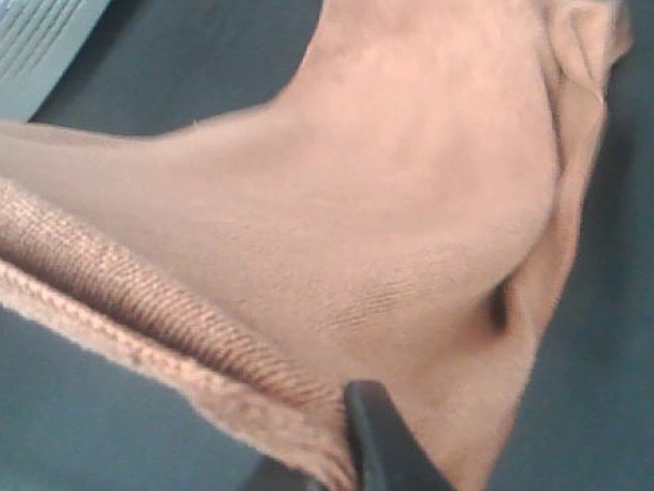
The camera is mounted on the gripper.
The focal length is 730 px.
- Can you tell how far pixel (562, 375) is from the camera?
- From where the picture was taken, pixel (562, 375) is about 41.2 cm away.
- Find the depth of pixel (529, 439).
- The range from the camera to pixel (529, 439) is 40.7 cm.
- depth from camera for pixel (525, 434)
- The z-distance from the camera to pixel (525, 434) is 40.9 cm.
- distance from camera to pixel (578, 273)?
- In camera coordinates, pixel (578, 273) has a depth of 42.9 cm.
- Checking: how far is pixel (641, 429) from my camera right now?
- Pixel (641, 429) appears at a camera distance of 38.8 cm.
